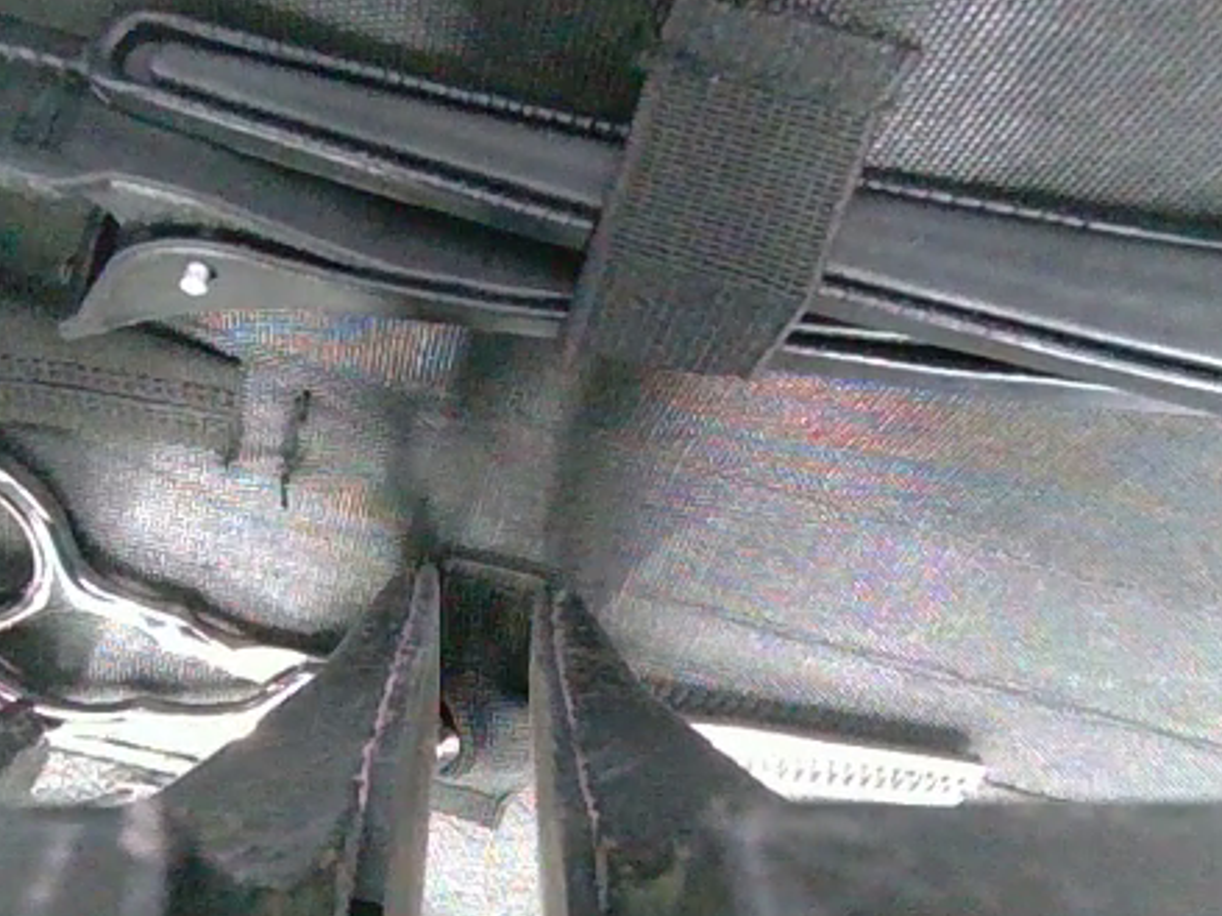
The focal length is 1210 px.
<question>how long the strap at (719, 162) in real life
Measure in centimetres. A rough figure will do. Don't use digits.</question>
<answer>three centimetres</answer>
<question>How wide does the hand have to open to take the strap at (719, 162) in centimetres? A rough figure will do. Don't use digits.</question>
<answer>two centimetres</answer>
